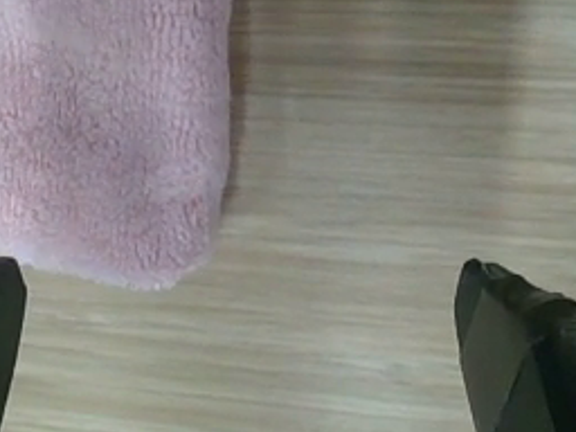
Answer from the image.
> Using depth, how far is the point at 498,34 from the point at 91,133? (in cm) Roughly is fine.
Approx. 9 centimeters.
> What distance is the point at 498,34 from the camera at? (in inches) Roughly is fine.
Approx. 7 inches.
